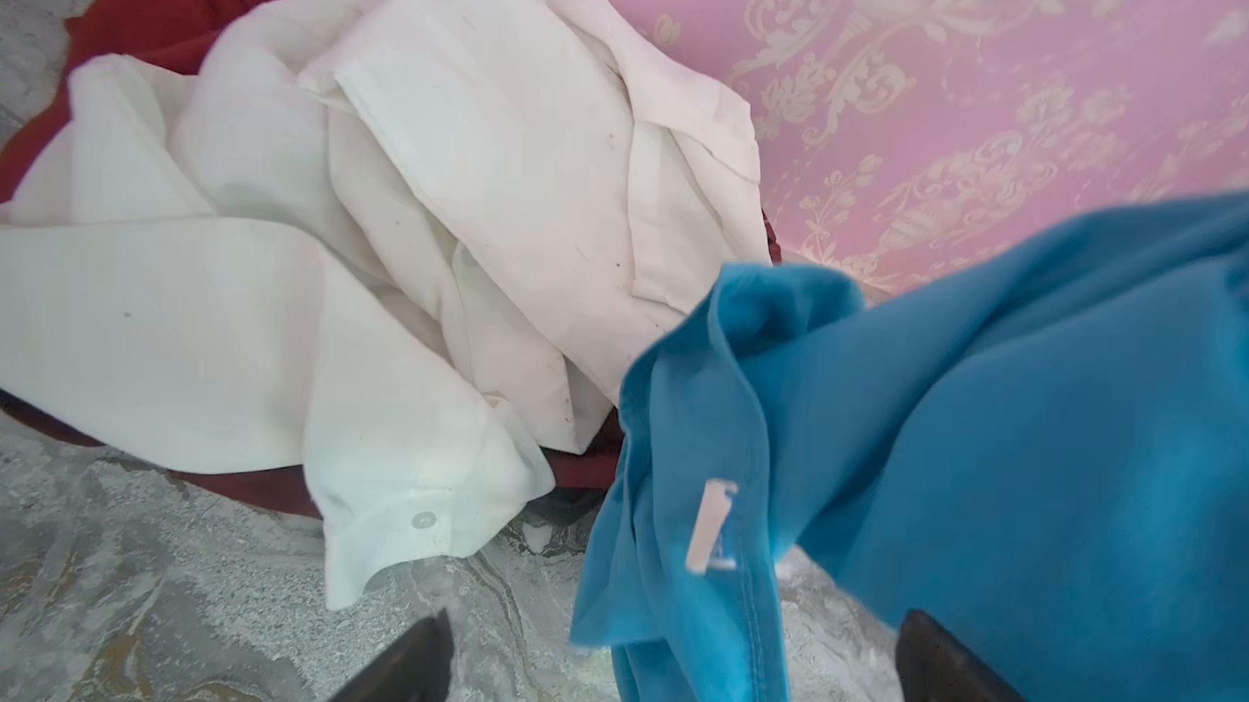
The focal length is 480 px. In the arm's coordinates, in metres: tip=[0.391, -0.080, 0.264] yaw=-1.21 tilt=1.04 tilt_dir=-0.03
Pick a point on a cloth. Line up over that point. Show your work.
Cloth: at (234, 255)
Spot straight below the gripper: (438, 629)
Error right in the picture ≈ -0.115 m
Error up in the picture ≈ 0.116 m
Picture right, in the arm's axes = (cos(yaw), sin(yaw)) = (cos(-1.21), sin(-1.21)) = (0.353, -0.936)
Picture up, in the arm's axes = (-sin(yaw), cos(yaw)) = (0.936, 0.353)
Move = error right * picture right + error up * picture up = -0.115 * (0.353, -0.936) + 0.116 * (0.936, 0.353) = (0.068, 0.149) m
Target = tip + move = (0.391, -0.080) + (0.068, 0.149) = (0.459, 0.069) m
Distance to move = sqrt(0.068^2 + 0.149^2) = 0.164 m
Lined up to begin with (within 0.02 m)? 0.164 >= 0.02, so no
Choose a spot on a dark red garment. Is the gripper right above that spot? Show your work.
Dark red garment: at (163, 13)
Spot straight below the gripper: (438, 629)
Error right in the picture ≈ -0.217 m
Error up in the picture ≈ 0.305 m
Picture right, in the arm's axes = (cos(yaw), sin(yaw)) = (cos(-1.21), sin(-1.21)) = (0.353, -0.936)
Picture up, in the arm's axes = (-sin(yaw), cos(yaw)) = (0.936, 0.353)
Move = error right * picture right + error up * picture up = -0.217 * (0.353, -0.936) + 0.305 * (0.936, 0.353) = (0.209, 0.311) m
Target = tip + move = (0.391, -0.080) + (0.209, 0.311) = (0.600, 0.231) m
Distance to move = sqrt(0.209^2 + 0.311^2) = 0.375 m
Lined up (within 0.02 m)? 0.375 >= 0.02, so no
